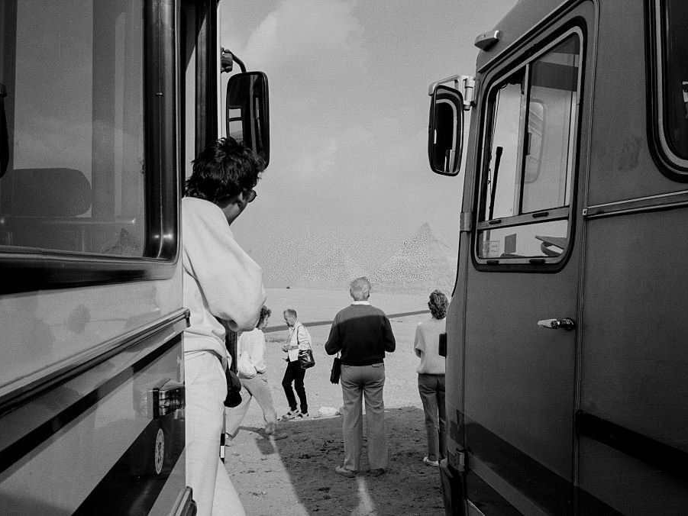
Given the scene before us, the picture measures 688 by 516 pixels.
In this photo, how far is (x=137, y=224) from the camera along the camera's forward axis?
1844mm

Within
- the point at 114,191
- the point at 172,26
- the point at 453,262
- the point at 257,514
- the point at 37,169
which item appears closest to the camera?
the point at 37,169

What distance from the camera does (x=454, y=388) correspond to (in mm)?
3616

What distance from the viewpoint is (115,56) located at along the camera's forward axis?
5.73 feet

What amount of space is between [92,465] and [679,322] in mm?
1455

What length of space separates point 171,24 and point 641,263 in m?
1.50

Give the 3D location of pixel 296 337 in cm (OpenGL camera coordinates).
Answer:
(-64, -107, -934)

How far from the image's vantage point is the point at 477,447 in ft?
10.9

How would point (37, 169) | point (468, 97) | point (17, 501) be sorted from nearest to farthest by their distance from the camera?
point (17, 501) → point (37, 169) → point (468, 97)

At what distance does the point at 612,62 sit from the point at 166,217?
149 centimetres

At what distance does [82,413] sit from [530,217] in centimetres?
211

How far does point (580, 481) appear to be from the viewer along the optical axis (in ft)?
7.45

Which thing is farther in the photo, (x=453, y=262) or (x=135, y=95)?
(x=453, y=262)

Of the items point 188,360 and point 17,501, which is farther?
point 188,360

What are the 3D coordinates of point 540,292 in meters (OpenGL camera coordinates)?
(0.74, -0.13, -2.61)

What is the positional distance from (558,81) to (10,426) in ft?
7.80

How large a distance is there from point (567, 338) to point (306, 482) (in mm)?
5072

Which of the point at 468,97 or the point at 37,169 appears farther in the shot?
the point at 468,97

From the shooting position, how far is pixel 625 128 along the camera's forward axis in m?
2.14

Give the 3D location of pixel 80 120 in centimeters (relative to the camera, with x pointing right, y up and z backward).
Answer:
(-55, 29, -145)

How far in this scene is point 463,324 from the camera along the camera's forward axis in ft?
11.4

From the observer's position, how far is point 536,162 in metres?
2.90

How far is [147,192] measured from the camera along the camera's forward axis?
1.91 m
